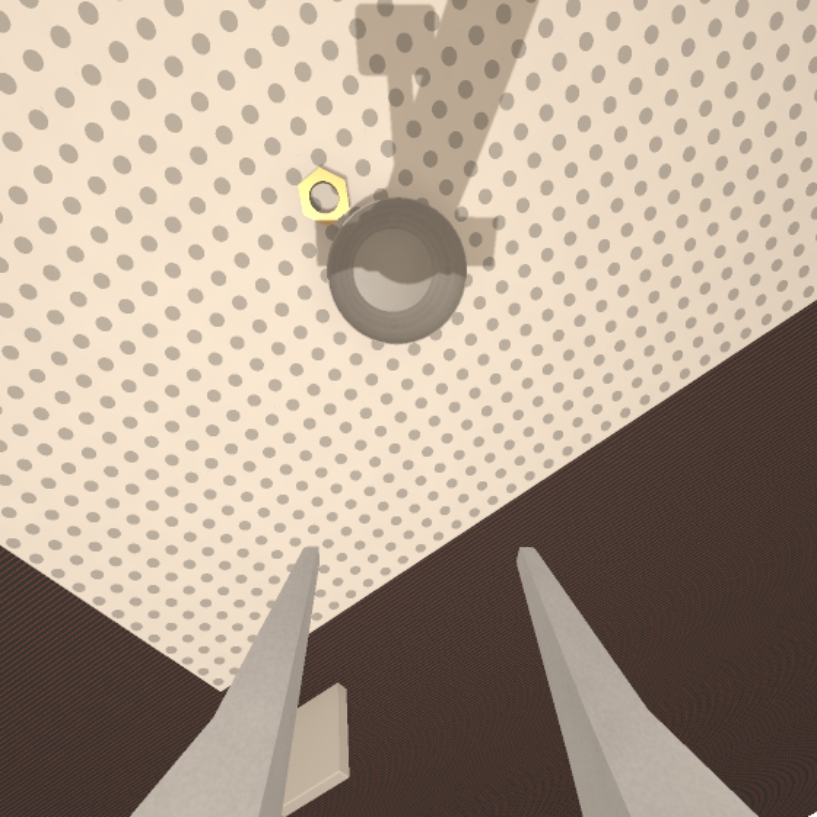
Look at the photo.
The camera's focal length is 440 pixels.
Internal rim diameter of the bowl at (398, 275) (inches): 4.7
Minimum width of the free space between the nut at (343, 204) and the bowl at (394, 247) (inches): 0.4
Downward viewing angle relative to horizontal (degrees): 66
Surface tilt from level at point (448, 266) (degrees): 53
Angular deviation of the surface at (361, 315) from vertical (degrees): 36
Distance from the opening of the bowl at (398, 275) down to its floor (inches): 1.4
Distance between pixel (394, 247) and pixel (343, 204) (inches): 2.3
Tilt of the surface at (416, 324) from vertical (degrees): 35
